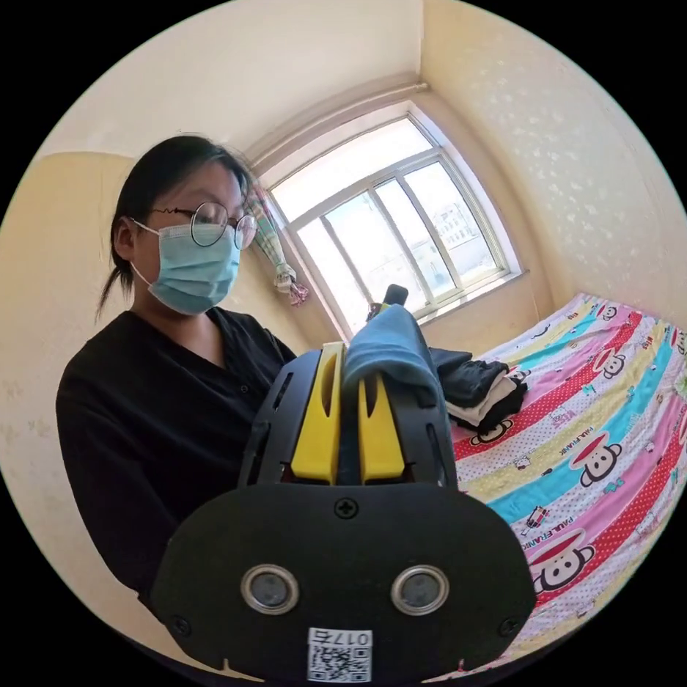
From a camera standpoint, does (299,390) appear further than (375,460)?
Yes

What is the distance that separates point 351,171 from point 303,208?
589 millimetres

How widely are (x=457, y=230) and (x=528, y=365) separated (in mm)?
1312

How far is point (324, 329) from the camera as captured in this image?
187.8 cm

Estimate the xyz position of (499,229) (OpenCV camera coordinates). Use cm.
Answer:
(129.0, -96.2, 126.1)

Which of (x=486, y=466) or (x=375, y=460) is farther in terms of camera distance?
(x=486, y=466)

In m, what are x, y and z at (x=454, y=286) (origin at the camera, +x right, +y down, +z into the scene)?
(0.978, -0.513, 1.630)

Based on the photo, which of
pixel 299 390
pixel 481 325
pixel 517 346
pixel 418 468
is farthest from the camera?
pixel 481 325

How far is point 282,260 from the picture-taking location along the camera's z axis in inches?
63.37

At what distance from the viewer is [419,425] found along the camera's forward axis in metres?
0.070

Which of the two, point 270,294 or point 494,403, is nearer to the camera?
point 494,403

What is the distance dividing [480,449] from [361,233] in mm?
1798

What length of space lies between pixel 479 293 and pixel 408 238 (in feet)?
2.479

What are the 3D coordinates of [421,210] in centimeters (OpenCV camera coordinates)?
(67.5, -116.4, 151.4)

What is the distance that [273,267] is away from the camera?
166.0 centimetres

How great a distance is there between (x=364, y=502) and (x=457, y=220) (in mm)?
2094

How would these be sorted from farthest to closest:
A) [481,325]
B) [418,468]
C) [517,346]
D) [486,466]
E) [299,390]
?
[481,325], [517,346], [486,466], [299,390], [418,468]

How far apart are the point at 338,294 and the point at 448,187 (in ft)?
4.775

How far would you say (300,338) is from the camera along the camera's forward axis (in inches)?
74.83

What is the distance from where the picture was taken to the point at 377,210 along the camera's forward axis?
5.269 ft

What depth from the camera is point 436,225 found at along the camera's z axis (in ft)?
5.034

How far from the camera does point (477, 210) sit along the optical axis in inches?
53.98

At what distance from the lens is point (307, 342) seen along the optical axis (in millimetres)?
1946
